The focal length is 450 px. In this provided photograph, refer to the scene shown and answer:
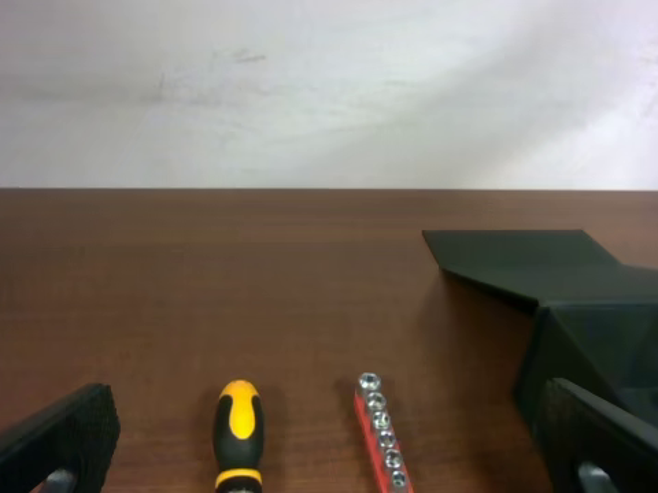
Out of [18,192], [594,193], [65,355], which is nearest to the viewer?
[65,355]

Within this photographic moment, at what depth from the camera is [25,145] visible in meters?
0.55

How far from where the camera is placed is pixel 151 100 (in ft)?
1.78

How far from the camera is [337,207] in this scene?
57.6 cm

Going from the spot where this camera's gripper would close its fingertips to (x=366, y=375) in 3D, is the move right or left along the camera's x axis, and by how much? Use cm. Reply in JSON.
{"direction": "right", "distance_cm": 2.6}

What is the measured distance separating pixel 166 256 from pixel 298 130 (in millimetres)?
239

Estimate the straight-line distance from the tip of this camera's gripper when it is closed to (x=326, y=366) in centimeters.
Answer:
24.7

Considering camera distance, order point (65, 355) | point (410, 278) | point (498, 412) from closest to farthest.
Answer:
point (498, 412)
point (65, 355)
point (410, 278)

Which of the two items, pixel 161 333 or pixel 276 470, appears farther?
pixel 161 333

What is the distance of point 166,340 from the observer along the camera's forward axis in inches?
13.84

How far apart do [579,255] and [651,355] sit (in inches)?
8.28

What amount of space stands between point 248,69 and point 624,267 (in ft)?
1.55

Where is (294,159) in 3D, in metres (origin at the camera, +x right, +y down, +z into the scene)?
(-0.047, -0.117, 0.599)

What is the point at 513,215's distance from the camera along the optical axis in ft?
1.90

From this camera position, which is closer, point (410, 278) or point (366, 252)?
point (410, 278)

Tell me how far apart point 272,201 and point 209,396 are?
1.041 feet

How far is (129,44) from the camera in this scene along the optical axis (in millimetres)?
509

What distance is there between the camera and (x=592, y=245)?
20.37 inches

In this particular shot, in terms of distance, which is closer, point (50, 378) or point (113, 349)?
point (50, 378)

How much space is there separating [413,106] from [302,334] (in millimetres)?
357

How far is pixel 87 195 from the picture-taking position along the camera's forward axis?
0.57 meters

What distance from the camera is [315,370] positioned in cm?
33.1

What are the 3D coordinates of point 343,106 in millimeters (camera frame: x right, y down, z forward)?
(18, -179, 569)

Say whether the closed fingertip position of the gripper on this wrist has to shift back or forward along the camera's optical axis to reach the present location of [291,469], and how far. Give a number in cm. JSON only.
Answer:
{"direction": "forward", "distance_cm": 16.7}

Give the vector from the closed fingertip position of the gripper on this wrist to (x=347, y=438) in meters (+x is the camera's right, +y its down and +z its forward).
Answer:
(0.012, 0.089, 0.187)

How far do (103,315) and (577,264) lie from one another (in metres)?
0.47

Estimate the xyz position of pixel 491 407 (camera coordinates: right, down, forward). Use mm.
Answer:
(113, 112, 308)
